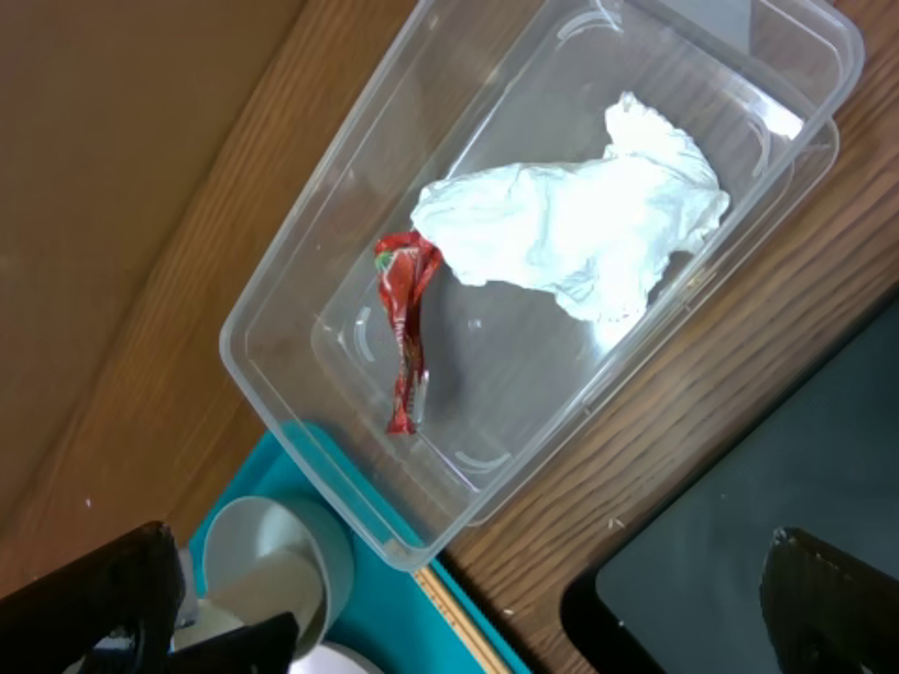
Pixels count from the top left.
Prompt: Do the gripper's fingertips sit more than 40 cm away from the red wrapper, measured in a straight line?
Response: No.

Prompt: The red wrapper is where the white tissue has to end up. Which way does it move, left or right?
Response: Left.

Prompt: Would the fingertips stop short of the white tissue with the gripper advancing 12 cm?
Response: Yes.

